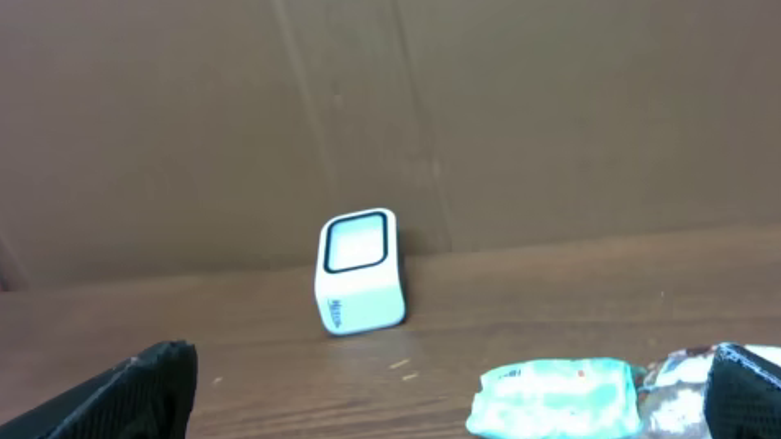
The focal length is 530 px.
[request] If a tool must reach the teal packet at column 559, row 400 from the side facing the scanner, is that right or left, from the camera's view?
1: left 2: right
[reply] 1
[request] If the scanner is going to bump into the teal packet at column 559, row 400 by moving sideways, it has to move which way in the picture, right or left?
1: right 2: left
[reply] 1
